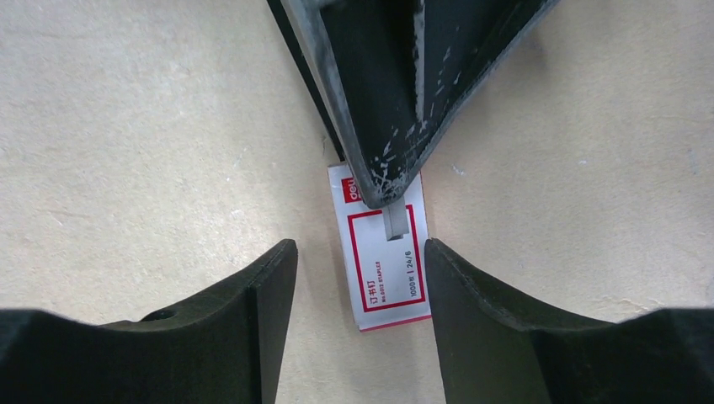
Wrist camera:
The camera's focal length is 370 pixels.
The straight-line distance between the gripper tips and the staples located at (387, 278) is 23 mm.
